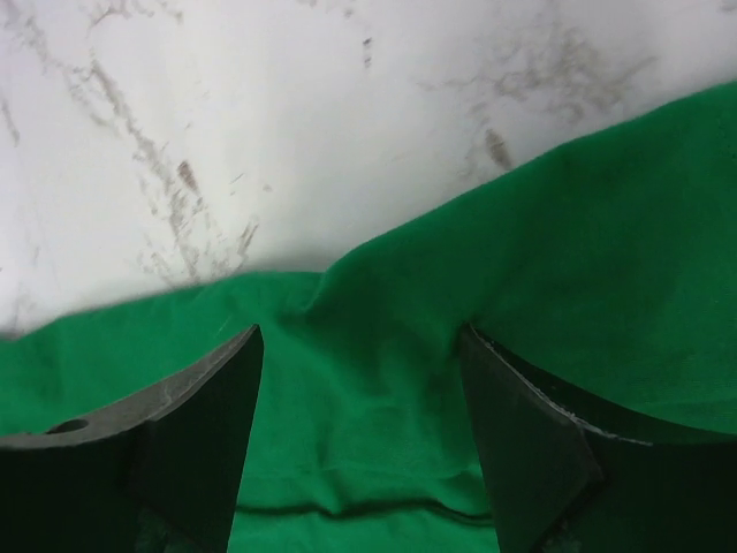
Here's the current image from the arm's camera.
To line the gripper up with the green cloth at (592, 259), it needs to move 3 inches to the right.
